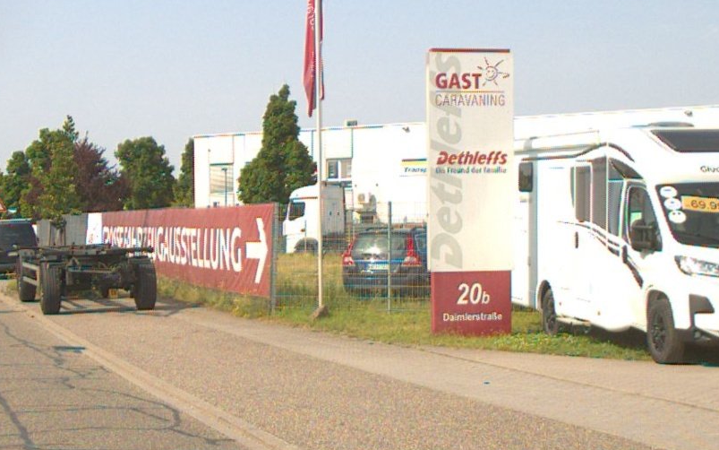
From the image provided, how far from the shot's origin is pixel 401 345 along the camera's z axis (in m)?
20.2

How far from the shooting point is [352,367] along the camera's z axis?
1723 cm

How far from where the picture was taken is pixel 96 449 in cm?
1112

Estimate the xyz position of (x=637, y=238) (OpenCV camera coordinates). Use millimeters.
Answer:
(3293, 164, 17847)

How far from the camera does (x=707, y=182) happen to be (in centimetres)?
1807

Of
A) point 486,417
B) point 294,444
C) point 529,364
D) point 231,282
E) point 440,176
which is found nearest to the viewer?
point 294,444

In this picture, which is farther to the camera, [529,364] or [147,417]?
[529,364]

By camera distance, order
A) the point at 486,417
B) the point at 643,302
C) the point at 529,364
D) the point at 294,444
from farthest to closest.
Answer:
1. the point at 643,302
2. the point at 529,364
3. the point at 486,417
4. the point at 294,444

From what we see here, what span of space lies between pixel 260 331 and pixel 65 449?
41.0ft

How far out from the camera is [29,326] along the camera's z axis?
26769mm

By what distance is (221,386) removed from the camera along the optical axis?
625 inches

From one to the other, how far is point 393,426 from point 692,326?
5864 millimetres

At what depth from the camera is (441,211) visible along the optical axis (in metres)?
21.1

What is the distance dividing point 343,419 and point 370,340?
326 inches

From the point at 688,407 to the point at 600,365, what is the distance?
12.4ft

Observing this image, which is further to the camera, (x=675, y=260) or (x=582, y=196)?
(x=582, y=196)

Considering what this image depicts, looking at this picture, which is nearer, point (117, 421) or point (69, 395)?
point (117, 421)

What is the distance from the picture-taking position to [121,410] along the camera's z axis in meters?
14.0

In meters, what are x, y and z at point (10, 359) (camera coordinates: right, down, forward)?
(-4.87, 1.78, 19.80)

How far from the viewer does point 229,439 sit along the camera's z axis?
39.4 feet

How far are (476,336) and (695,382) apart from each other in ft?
19.4

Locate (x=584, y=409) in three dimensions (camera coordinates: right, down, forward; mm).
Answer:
(1961, 1552, 13079)

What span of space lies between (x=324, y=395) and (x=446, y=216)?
6.97 metres
